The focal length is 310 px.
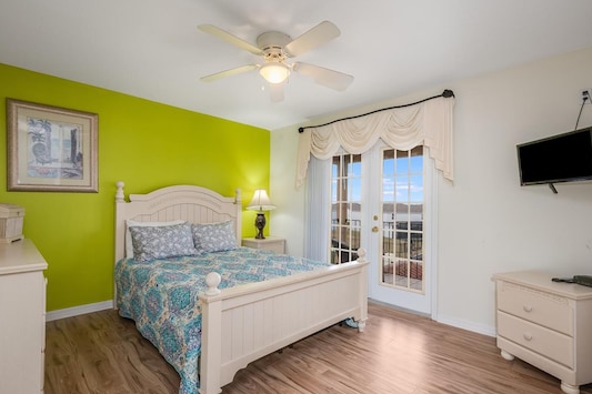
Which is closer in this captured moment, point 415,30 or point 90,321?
point 415,30

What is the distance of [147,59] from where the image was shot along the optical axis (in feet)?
8.99

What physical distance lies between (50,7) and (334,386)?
3.08 meters

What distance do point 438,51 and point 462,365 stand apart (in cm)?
247

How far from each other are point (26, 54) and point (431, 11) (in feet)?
10.6

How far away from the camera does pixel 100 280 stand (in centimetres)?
338

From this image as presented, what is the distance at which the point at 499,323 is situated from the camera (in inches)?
95.1

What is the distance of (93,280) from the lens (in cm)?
334

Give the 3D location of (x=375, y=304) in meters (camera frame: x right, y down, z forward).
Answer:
(0.98, 1.32, 3.71)

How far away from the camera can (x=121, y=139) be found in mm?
3566

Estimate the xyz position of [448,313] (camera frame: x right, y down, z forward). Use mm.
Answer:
(1560, 1196, 3094)

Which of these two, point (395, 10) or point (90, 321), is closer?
point (395, 10)

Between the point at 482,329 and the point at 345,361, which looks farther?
the point at 482,329

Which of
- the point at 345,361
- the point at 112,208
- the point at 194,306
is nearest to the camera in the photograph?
the point at 194,306

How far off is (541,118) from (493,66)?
611mm

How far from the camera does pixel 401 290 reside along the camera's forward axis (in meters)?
3.52

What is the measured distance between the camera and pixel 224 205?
4.38m

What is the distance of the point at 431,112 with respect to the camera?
10.5 feet

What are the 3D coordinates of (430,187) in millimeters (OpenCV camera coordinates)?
(1445, -102, 3300)

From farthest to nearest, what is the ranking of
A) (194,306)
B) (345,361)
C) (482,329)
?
(482,329) > (345,361) > (194,306)

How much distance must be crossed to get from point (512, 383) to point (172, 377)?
234cm

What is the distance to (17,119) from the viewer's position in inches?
116

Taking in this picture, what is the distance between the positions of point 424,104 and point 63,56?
11.1ft
